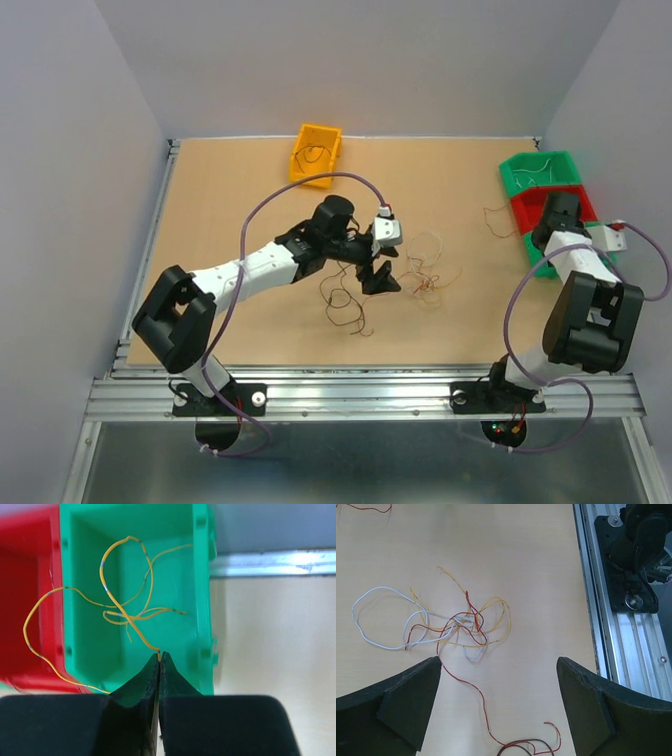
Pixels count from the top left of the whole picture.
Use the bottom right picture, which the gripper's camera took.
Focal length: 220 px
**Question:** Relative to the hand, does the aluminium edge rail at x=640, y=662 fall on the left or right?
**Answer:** Pretty sure it's right.

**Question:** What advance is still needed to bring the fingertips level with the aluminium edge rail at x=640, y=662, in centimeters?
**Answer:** Roughly 9.5 cm ahead of the tips.

